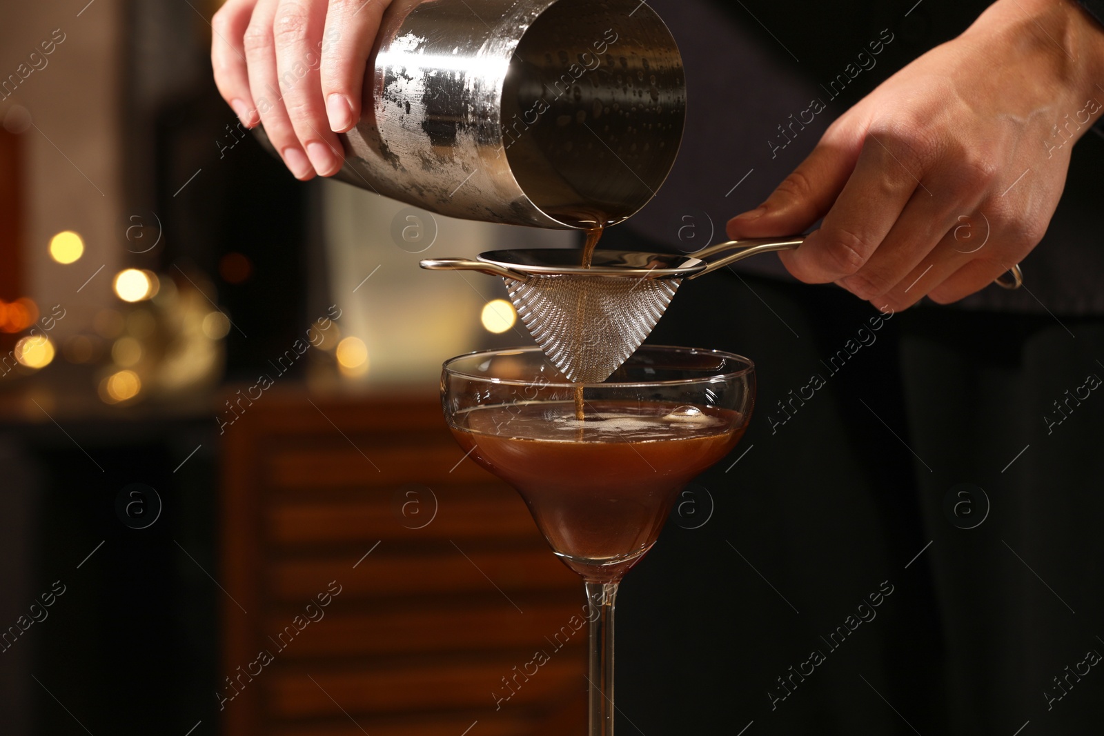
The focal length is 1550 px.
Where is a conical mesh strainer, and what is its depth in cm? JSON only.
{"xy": [606, 297], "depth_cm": 56.0}
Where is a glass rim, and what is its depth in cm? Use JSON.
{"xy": [606, 383], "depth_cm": 54.6}
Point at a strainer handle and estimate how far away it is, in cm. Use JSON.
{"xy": [791, 245], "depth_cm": 57.9}
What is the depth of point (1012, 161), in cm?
59.9
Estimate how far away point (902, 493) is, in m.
0.752
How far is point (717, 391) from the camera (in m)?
0.538
